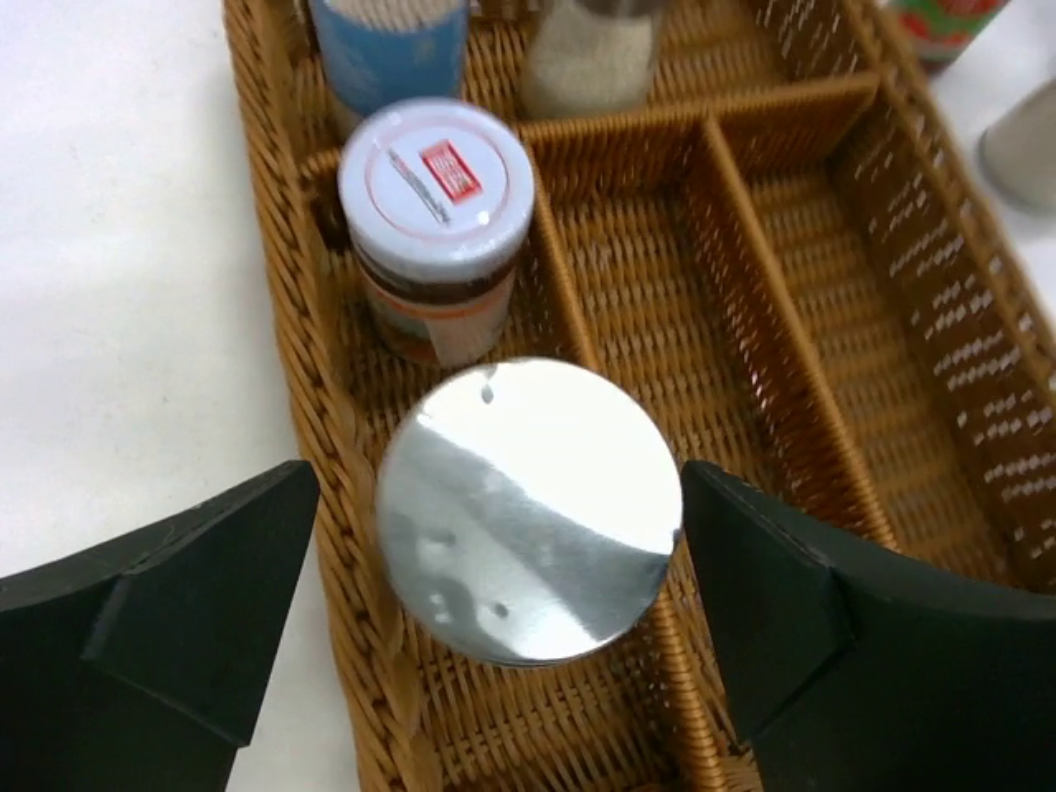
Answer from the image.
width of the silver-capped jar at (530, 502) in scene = 5.7 cm.
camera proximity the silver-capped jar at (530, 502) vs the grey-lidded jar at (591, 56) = The silver-capped jar.
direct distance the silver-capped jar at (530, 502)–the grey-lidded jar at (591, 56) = 22.7 cm.
